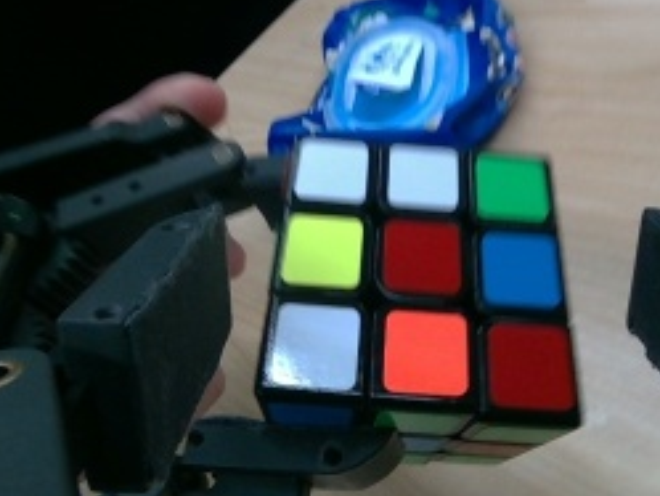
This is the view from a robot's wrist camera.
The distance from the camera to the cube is one hundred six millimetres.
